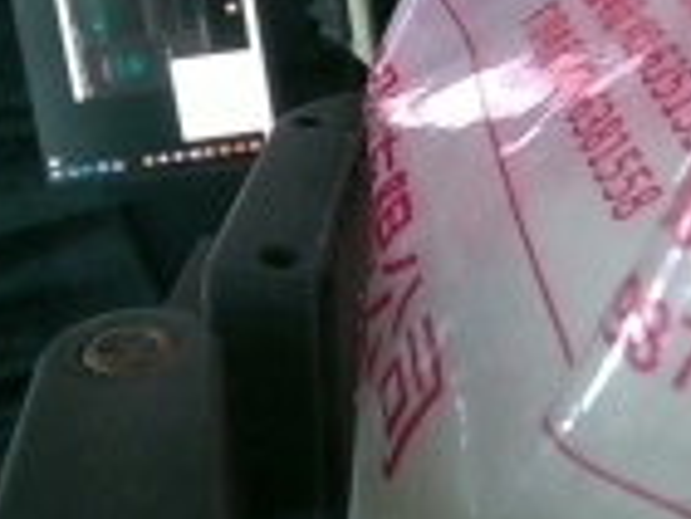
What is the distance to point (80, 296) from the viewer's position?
2366 mm

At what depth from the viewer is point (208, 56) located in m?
1.888

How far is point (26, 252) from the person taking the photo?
7.728 ft

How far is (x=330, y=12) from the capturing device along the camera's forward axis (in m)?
1.732

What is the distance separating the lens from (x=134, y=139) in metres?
1.931

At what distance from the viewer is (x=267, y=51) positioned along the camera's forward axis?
188.5cm
